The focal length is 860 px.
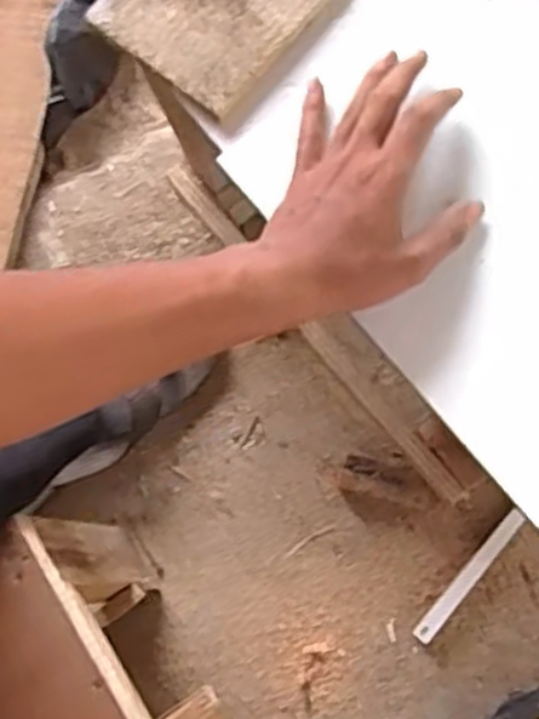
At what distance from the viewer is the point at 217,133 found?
550 millimetres

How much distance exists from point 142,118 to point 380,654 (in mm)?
551

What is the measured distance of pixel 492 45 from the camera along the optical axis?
1.752 feet

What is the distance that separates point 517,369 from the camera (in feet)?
1.59

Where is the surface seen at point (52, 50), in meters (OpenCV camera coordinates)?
(-0.202, -0.293, 0.845)

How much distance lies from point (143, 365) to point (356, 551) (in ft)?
1.26

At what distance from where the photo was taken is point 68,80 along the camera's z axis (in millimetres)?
866

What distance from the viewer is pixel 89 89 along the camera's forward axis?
2.866ft

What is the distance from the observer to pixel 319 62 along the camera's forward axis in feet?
1.82

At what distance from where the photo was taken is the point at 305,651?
71.1 cm

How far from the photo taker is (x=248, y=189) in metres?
0.54

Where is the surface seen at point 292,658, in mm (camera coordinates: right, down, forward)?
(21, 247, 711)

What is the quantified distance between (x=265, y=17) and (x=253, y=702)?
0.52 meters

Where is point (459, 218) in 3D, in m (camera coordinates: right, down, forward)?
(0.110, -0.080, 0.484)

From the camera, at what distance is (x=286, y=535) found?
2.425 ft

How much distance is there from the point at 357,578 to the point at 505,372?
0.30 metres
